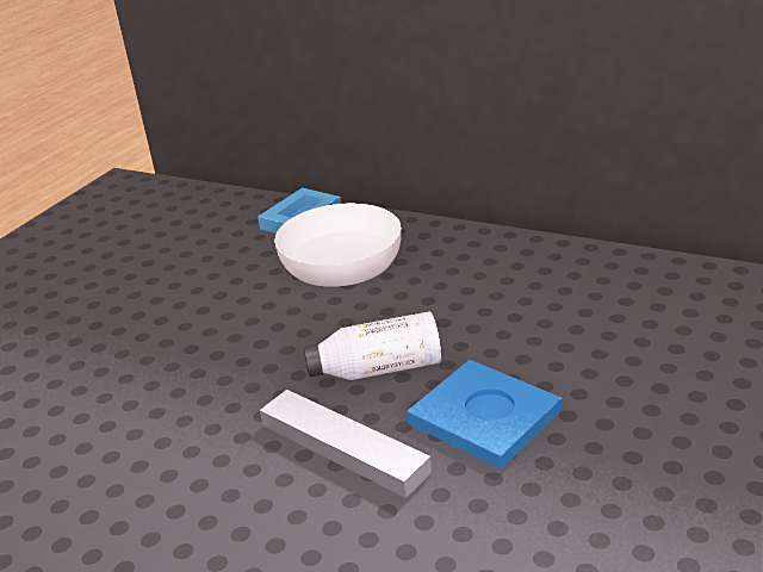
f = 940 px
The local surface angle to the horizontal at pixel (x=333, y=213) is 81 degrees.
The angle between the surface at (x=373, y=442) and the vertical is 90 degrees.
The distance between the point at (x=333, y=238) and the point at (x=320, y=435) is 37.7 cm.
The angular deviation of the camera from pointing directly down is 58 degrees.
